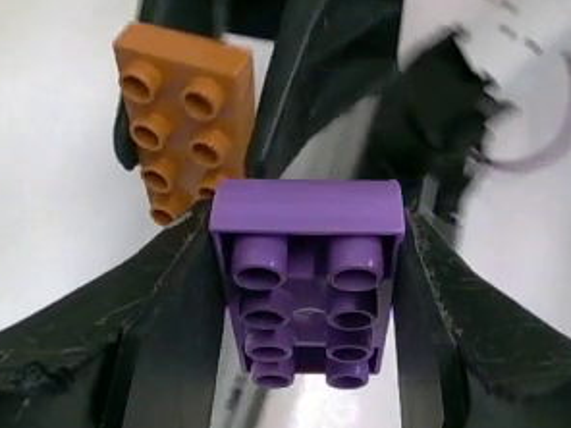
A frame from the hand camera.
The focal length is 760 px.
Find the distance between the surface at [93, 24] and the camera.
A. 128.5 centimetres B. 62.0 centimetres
B
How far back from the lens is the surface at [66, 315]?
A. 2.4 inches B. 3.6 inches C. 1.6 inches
B
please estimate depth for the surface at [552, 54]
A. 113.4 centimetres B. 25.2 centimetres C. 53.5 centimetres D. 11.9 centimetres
C
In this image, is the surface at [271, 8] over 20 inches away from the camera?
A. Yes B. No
B
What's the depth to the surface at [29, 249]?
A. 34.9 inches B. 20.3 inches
B
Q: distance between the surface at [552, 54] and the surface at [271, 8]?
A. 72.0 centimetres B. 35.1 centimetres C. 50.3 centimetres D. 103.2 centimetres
B
